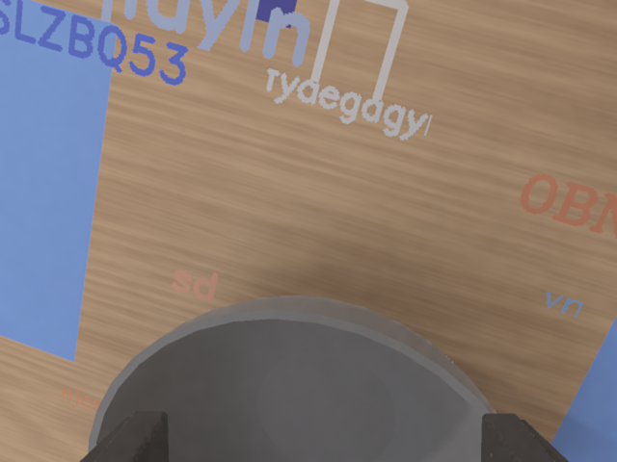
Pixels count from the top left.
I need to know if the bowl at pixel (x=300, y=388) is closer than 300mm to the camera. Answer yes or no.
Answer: Yes.
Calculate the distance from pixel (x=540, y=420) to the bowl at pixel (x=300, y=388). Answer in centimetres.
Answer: 10.2cm.
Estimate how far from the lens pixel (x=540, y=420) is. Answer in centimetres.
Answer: 23.0cm.
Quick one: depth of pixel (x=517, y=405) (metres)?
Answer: 0.230m.
